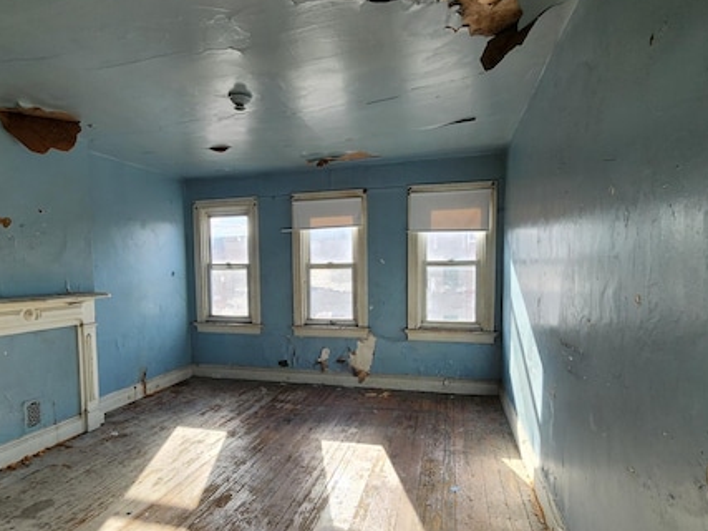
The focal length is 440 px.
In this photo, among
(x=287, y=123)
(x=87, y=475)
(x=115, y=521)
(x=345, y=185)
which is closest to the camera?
(x=115, y=521)

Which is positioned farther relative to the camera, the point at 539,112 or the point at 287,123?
the point at 287,123

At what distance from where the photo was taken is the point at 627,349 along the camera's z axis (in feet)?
4.57

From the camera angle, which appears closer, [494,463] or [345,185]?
[494,463]

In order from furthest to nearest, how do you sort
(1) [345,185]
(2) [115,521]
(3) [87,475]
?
(1) [345,185]
(3) [87,475]
(2) [115,521]

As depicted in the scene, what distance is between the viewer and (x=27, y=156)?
303 centimetres

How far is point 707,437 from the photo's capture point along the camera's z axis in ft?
3.21

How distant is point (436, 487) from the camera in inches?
106

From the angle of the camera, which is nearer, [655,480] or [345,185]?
[655,480]

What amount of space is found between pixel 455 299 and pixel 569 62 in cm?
294

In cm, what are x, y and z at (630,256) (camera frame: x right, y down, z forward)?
(79, -2, 138)

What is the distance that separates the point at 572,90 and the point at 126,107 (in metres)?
2.57

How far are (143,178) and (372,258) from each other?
259 centimetres

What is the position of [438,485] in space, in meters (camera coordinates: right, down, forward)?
(0.50, 1.37, 2.71)

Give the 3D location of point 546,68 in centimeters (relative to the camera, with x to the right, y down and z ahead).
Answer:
(100, -104, 256)

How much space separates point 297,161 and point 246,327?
2.01m

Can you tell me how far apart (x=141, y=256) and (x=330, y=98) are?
2.80m

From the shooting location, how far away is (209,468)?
110 inches

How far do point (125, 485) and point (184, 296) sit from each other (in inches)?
115

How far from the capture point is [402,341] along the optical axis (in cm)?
479

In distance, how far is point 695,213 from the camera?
3.45 ft

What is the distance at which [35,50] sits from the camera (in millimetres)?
2057

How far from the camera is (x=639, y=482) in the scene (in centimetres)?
128
